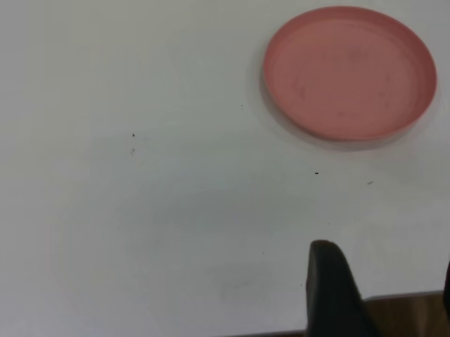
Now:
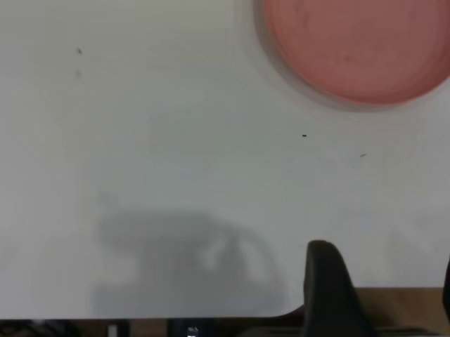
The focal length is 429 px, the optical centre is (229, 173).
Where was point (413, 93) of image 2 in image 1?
[400, 130]
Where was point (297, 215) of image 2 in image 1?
[321, 236]
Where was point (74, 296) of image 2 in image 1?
[136, 324]
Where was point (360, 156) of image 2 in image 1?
[367, 184]
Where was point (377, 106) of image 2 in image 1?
[373, 144]
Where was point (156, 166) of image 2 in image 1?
[197, 210]
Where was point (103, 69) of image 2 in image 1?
[152, 145]
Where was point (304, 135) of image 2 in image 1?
[316, 173]
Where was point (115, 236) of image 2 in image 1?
[168, 270]
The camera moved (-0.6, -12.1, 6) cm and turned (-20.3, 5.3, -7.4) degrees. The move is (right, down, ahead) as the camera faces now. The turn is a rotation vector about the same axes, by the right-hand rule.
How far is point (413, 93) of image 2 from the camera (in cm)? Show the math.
Match in image 1: (400, 130)
Lens distortion: small
Corrected for the turn = (400, 130) rotated by (20.3, -5.3, 7.4) degrees = (384, -9)
Disparity in y = -9 - 93 = -102 px
Pixels from centre = -9 - 173 = -182 px
Depth = (focal length × move down - pixels from centre × move ahead) / disparity = (429 × (-12.1) - (-182) × 6) / (-102) = (-5190.9 - (-1092)) / (-102) = -4098.9 / (-102) = 40.2 cm
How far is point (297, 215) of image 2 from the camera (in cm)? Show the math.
Match in image 1: (321, 236)
Lens distortion: small
Corrected for the turn = (321, 236) rotated by (20.3, -5.3, 7.4) degrees = (281, 92)
Disparity in y = 92 - 215 = -123 px
Pixels from centre = 92 - 173 = -81 px
Depth = (focal length × move down - pixels from centre × move ahead) / disparity = (429 × (-12.1) - (-81) × 6) / (-123) = (-5190.9 - (-486)) / (-123) = -4704.9 / (-123) = 38.3 cm
